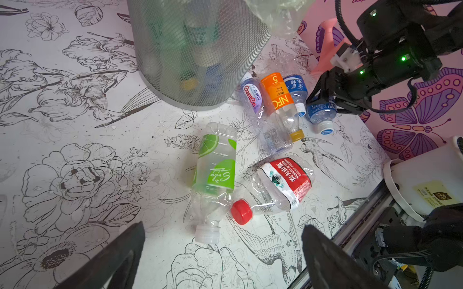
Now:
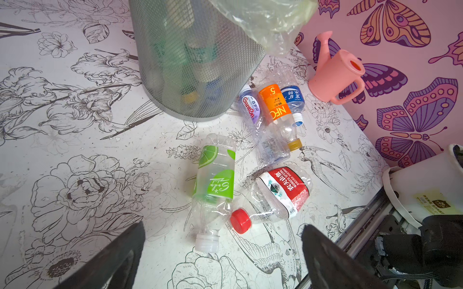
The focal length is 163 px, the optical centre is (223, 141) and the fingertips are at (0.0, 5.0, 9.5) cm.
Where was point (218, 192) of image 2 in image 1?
[218, 183]
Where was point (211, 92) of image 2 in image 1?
[211, 78]
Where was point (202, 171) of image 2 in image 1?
[202, 161]
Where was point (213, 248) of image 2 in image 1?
[213, 239]
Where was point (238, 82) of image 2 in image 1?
[240, 67]
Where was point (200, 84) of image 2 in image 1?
[201, 69]
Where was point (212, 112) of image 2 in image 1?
[212, 100]
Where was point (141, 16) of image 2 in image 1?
out of view
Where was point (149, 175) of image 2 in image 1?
[146, 165]
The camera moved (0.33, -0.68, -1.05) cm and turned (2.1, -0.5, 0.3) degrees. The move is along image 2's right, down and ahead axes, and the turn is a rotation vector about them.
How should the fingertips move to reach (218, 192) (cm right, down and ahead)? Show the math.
Match in image 1: (218, 183)
Lens distortion: small
Corrected for the turn = (218, 183) rotated by (-2.1, 0.5, -0.3) degrees = (220, 189)
Shift in y = 189 - 192 = -3 px, too small to triangulate
Depth ~ 23.2 cm
Right of the camera ~ -0.8 cm
Down from the camera ~ 6.8 cm
Offset = (right, down, depth) - fingertips = (-0.8, 6.8, 23.2) - (0.0, 5.0, 9.5) = (-0.8, 1.8, 13.7) cm
If I closed now, would that point be between the fingertips? no
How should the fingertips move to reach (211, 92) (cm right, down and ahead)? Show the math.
Match in image 1: (211, 78)
Lens distortion: small
Corrected for the turn = (211, 78) rotated by (-2.1, 0.5, -0.3) degrees = (212, 85)
Shift in y = 85 - 92 = -7 px, too small to triangulate
Depth ~ 26.6 cm
Right of the camera ~ -2.1 cm
Down from the camera ~ -7.6 cm
Offset = (right, down, depth) - fingertips = (-2.1, -7.6, 26.6) - (0.0, 5.0, 9.5) = (-2.1, -12.6, 17.1) cm
If I closed now, would that point be between the fingertips? no
